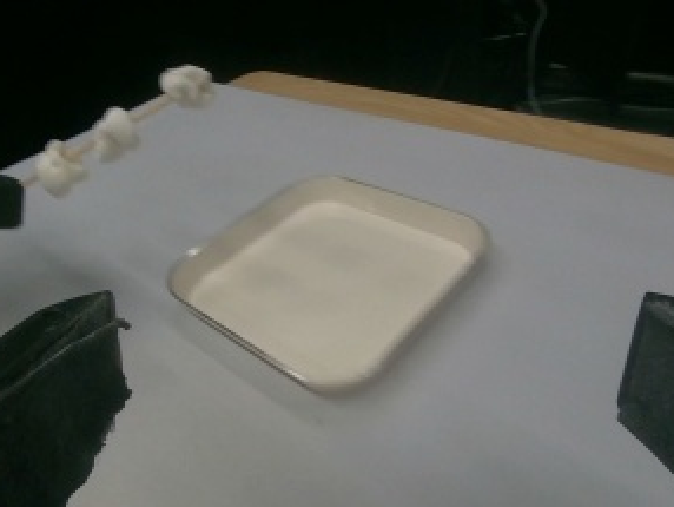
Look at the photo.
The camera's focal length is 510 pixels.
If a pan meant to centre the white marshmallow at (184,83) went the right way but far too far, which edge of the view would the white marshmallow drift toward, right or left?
right
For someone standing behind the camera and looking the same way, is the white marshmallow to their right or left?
left
